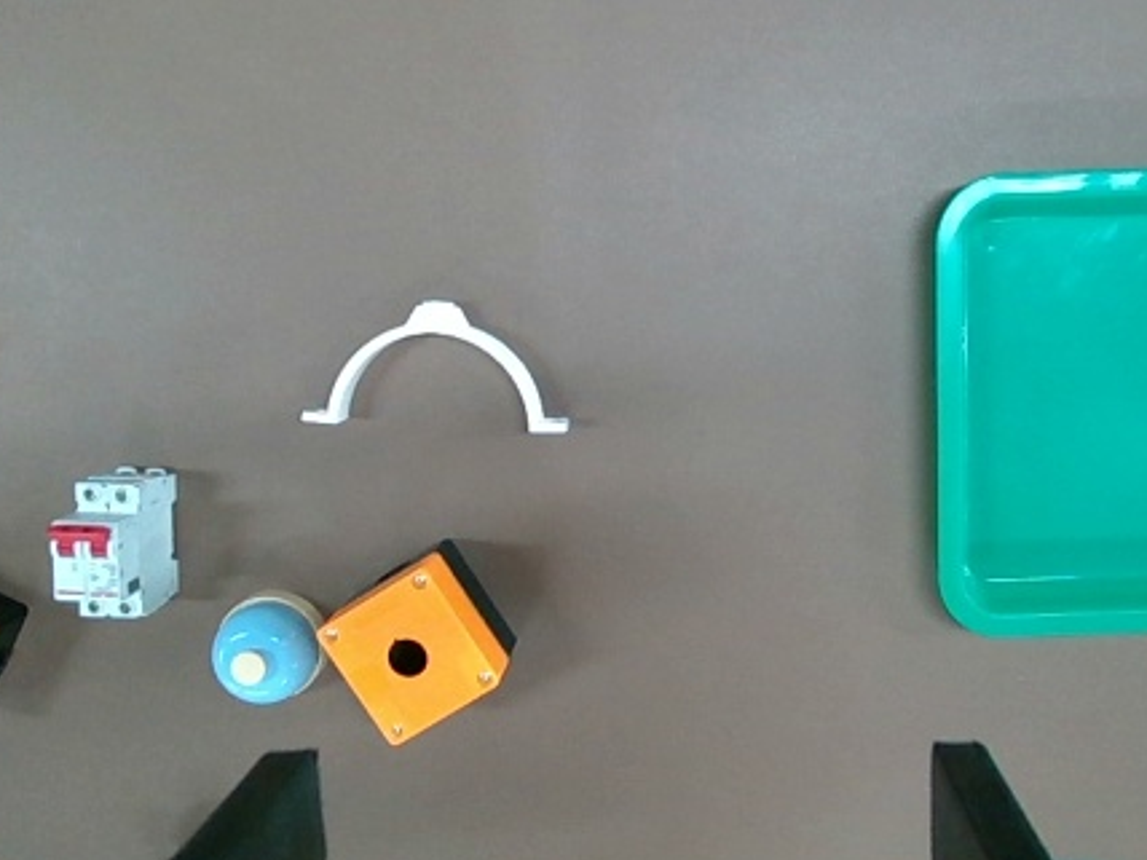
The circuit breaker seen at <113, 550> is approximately 7 cm in width.
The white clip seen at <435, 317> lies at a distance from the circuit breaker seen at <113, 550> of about 21 cm.
